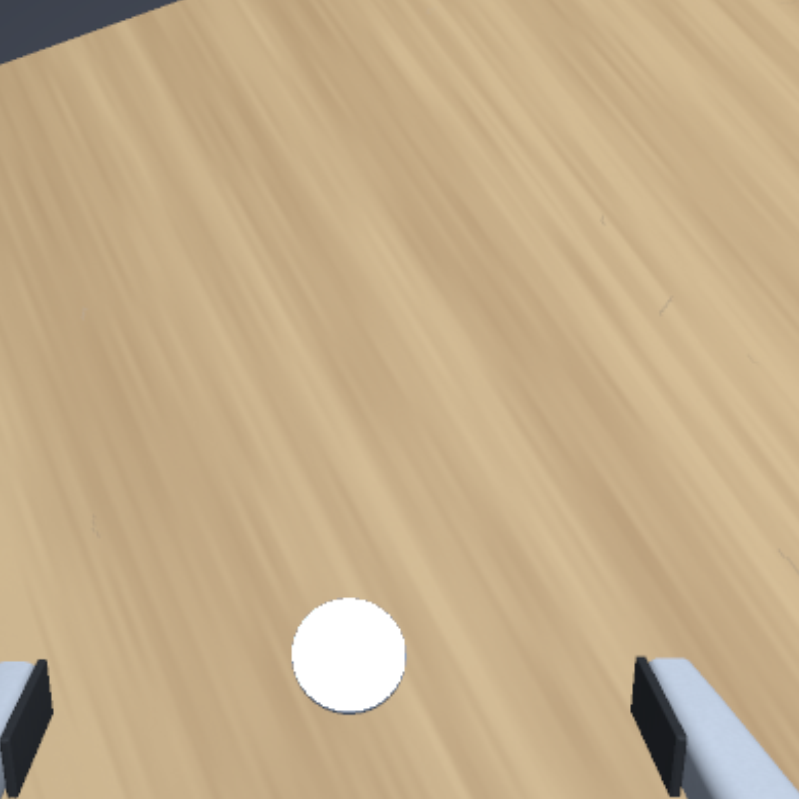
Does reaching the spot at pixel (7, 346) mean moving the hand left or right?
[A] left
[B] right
A
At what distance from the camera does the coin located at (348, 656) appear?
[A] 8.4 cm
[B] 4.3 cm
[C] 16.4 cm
C
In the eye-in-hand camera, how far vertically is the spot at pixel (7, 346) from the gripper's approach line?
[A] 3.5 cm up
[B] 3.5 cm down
A
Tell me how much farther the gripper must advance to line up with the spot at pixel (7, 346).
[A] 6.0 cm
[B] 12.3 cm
A
